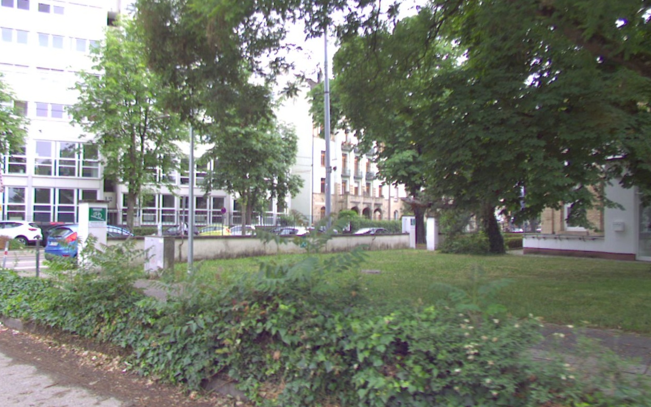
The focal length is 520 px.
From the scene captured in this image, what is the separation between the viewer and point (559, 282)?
10623mm

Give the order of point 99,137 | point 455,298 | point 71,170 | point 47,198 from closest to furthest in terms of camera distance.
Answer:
point 455,298
point 99,137
point 71,170
point 47,198

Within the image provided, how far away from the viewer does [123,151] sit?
4040 cm

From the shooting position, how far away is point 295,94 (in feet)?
34.3

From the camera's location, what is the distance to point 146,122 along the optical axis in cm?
3993

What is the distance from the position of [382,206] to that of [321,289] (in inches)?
2643

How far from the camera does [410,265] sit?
16070mm

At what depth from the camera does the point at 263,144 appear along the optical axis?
24605mm

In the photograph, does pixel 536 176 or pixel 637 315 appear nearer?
pixel 637 315

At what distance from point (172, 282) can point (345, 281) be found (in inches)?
148

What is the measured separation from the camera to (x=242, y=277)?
37.3ft

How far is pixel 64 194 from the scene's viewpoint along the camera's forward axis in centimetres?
4275

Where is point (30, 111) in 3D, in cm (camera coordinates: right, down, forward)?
(-2355, -718, 3968)

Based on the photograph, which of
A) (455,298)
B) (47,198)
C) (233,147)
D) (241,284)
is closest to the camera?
(455,298)

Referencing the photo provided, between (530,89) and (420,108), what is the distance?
261 centimetres

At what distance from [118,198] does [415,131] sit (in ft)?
129

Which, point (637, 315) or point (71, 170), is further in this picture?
point (71, 170)

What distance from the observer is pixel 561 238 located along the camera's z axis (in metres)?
23.5

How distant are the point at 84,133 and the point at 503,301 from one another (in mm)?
37406

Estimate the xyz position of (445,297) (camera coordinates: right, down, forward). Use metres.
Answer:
(1.82, 1.41, 8.32)

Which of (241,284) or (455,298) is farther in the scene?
(241,284)

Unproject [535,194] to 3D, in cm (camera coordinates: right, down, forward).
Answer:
(414, -17, 1101)

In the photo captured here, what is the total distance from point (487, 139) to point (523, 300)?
191 inches
